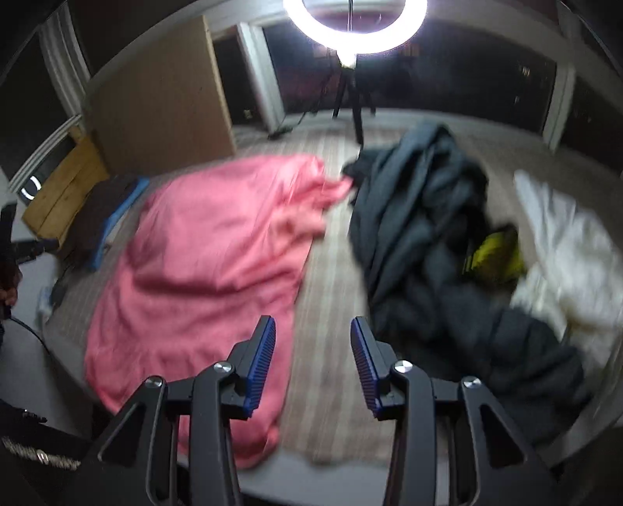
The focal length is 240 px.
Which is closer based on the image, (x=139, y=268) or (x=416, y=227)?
(x=416, y=227)

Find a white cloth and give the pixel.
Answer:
[564,249]

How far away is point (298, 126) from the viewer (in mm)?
566

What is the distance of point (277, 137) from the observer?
1.797ft

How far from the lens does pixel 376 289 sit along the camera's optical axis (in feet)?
0.83

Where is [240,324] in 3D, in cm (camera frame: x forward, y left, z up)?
(28.6, 9.0, -8.2)

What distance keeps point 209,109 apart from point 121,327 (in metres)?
0.49

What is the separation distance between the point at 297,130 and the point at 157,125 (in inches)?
15.12

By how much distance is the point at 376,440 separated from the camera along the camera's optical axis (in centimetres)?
18.8

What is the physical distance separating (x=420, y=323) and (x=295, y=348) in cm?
14.0

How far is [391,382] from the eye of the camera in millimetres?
71

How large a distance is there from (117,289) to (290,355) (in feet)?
1.23

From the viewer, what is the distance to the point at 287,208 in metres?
0.37

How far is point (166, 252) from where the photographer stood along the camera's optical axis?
381 mm

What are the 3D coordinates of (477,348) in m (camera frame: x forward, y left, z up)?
(0.173, -0.153, -0.083)

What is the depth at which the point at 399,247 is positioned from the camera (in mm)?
253

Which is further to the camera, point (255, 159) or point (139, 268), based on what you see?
point (255, 159)
